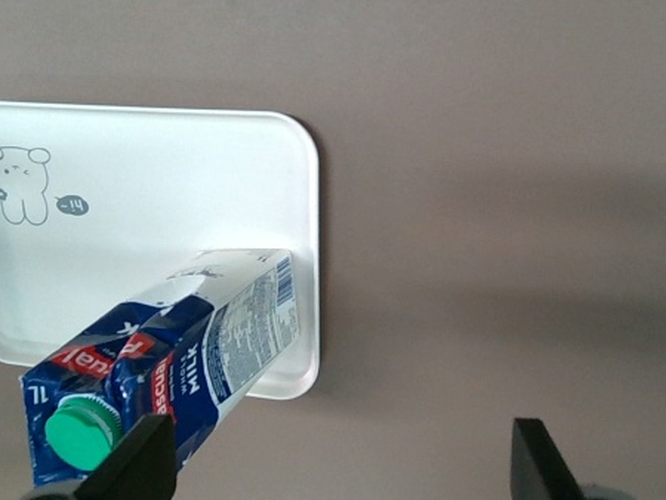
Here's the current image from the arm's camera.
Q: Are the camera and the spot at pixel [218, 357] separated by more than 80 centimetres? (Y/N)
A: N
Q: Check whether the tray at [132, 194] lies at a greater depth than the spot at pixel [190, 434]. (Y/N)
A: Y
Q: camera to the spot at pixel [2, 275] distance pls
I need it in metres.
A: 0.508 metres
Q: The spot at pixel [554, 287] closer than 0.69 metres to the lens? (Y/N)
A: Y
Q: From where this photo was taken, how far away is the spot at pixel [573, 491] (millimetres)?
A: 114 millimetres
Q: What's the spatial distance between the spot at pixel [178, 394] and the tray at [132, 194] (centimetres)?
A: 19.8 centimetres
